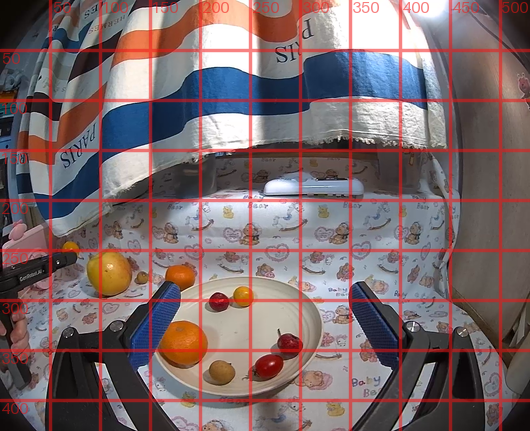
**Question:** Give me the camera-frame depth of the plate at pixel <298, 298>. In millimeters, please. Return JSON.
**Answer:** {"answer_mm": 253}

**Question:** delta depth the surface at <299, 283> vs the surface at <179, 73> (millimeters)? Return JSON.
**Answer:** {"answer_mm": 116}

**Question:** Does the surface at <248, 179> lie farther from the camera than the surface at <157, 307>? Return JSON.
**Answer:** {"answer": true}

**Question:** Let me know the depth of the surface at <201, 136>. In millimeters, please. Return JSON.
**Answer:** {"answer_mm": 205}

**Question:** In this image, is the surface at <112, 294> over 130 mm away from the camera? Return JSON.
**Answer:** {"answer": true}

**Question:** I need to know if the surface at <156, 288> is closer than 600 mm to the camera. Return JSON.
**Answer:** {"answer": true}

